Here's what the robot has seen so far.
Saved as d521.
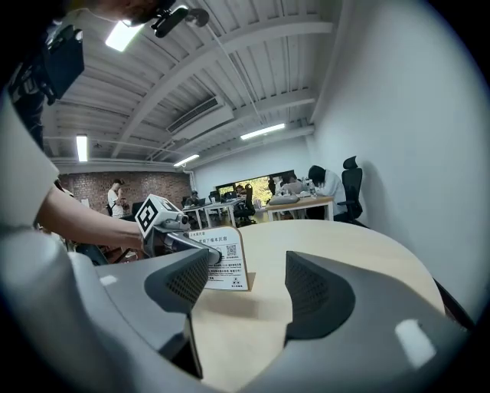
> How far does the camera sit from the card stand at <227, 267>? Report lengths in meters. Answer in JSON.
{"estimate_m": 0.18}
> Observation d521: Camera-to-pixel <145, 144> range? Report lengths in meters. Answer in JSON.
{"estimate_m": 2.57}
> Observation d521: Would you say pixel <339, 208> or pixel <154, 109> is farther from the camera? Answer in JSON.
{"estimate": "pixel <154, 109>"}
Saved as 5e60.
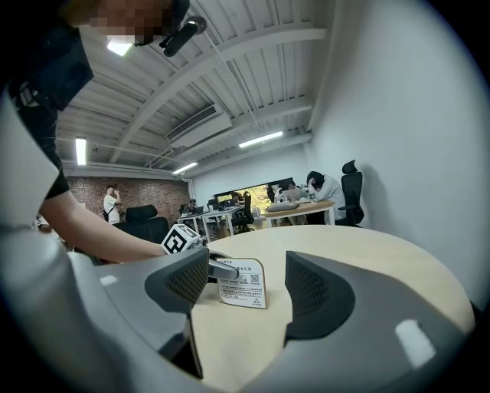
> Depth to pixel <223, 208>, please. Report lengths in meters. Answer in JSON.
{"estimate_m": 2.91}
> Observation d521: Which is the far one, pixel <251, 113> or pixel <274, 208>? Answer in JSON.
{"estimate": "pixel <251, 113>"}
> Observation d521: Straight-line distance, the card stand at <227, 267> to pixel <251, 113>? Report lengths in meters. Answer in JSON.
{"estimate_m": 2.86}
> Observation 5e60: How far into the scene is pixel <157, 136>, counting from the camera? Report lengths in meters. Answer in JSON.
{"estimate_m": 2.25}
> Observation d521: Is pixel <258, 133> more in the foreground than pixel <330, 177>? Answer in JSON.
{"estimate": false}
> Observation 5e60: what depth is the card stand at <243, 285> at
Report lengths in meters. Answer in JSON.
{"estimate_m": 0.21}
